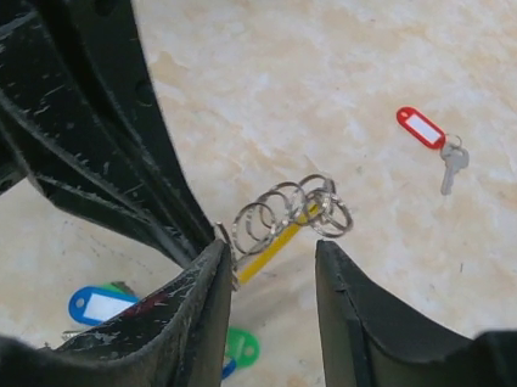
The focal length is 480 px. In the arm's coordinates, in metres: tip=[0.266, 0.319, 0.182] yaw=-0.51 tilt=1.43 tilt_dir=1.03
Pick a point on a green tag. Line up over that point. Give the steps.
Green tag: at (241, 343)
Where the gripper would land: (224, 359)
Error right in the picture ≈ 0.009 m
Error up in the picture ≈ 0.010 m
Picture right, in the arm's axes = (cos(yaw), sin(yaw)) = (cos(-0.51), sin(-0.51)) = (0.873, -0.488)
Picture up, in the arm's axes = (-sin(yaw), cos(yaw)) = (0.488, 0.873)
Move = error right × picture right + error up × picture up = 0.009 × (0.873, -0.488) + 0.010 × (0.488, 0.873) = (0.013, 0.004) m
New position = tip + move = (0.266, 0.319) + (0.013, 0.004) = (0.279, 0.323) m
Length of the move = √(0.013² + 0.004²) = 0.014 m
Lined up before moving (within 0.02 m)? 0.014 < 0.02, so yes
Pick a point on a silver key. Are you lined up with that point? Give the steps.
Silver key: at (456, 156)
Where the gripper would land: (224, 359)
Error right in the picture ≈ 0.185 m
Error up in the picture ≈ 0.170 m
Picture right, in the arm's axes = (cos(yaw), sin(yaw)) = (cos(-0.51), sin(-0.51)) = (0.873, -0.488)
Picture up, in the arm's axes = (-sin(yaw), cos(yaw)) = (0.488, 0.873)
Move = error right × picture right + error up × picture up = 0.185 × (0.873, -0.488) + 0.170 × (0.488, 0.873) = (0.244, 0.058) m
New position = tip + move = (0.266, 0.319) + (0.244, 0.058) = (0.510, 0.377) m
Length of the move = √(0.244² + 0.058²) = 0.251 m
Lined up (within 0.02 m)? 0.251 ≥ 0.02, so no
